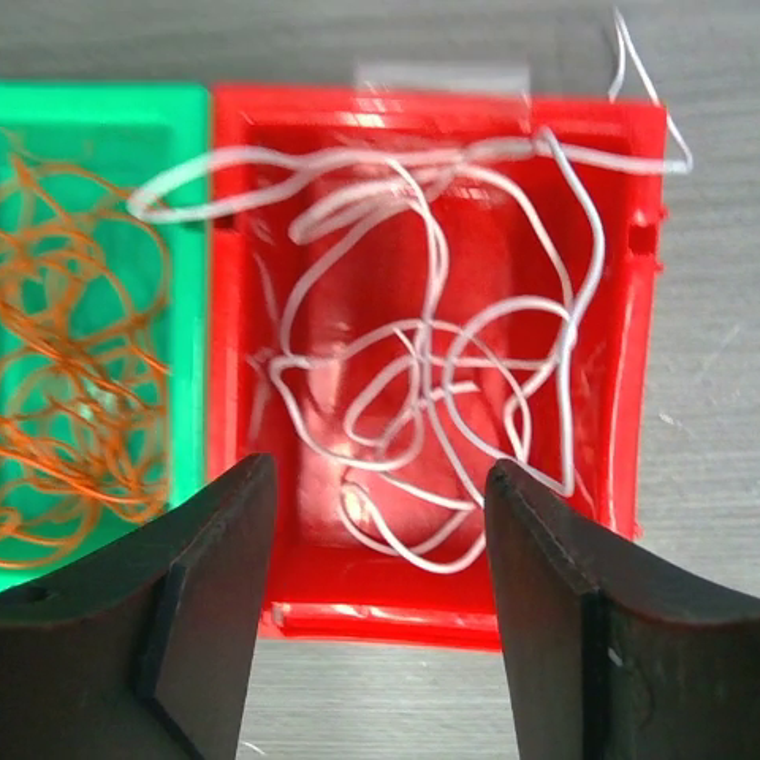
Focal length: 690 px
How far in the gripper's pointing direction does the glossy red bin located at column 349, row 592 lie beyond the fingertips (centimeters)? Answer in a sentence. Projected onto the approach axis, the distance from the fingertips to the glossy red bin located at column 349, row 592 comes to 1.8cm.
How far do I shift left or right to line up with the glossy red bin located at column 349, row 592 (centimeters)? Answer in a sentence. Seen from the wrist camera, the glossy red bin located at column 349, row 592 is offset from the fingertips by 1.1cm left.
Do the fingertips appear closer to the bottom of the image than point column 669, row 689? No.
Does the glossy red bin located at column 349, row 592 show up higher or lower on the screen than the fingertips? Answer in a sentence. The glossy red bin located at column 349, row 592 is lower in the frame.
